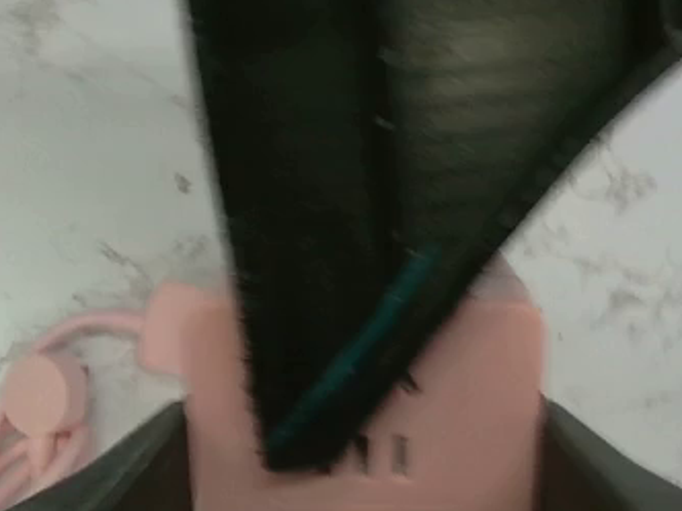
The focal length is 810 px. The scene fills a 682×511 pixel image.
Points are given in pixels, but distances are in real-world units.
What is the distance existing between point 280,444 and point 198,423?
0.02 metres

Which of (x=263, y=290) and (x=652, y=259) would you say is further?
(x=652, y=259)

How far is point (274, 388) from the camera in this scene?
0.12m

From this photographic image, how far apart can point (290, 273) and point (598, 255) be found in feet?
1.54

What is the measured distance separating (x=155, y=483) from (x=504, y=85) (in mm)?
75

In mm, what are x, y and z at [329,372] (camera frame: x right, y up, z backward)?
(-2, -17, -116)

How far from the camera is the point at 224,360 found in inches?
5.11

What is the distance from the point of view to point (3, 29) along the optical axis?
41.5 centimetres

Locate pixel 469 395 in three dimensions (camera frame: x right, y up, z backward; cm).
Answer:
(2.1, -2.3, -13.0)

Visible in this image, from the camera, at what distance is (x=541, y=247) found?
524mm

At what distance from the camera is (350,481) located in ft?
0.44

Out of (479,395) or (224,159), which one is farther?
(479,395)

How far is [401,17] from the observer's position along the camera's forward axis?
4.04 inches

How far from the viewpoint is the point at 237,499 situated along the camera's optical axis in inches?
5.32

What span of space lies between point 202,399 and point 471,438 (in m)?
0.04

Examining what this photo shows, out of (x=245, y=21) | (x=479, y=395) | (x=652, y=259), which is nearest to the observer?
(x=245, y=21)

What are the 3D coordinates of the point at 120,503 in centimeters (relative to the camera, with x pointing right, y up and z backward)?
(-2.8, -3.1, -10.0)

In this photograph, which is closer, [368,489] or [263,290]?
[263,290]

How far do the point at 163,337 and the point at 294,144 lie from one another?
0.967 ft

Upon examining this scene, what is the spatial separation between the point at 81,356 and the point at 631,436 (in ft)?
1.16

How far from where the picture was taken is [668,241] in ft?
1.88

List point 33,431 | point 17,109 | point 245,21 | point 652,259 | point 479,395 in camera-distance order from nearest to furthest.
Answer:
point 245,21 < point 479,395 < point 33,431 < point 17,109 < point 652,259

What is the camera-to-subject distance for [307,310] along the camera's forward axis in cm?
11.4
